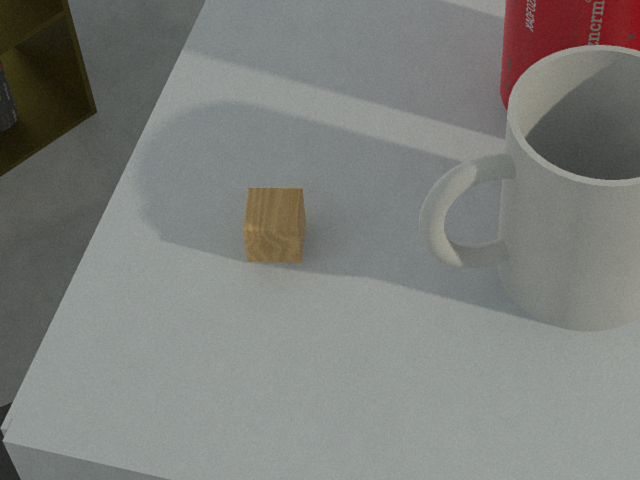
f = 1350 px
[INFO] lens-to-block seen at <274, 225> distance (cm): 57.4
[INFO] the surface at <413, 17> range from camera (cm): 68.4
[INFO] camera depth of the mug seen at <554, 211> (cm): 50.9
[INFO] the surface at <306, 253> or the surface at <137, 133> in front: surface at <306, 253>
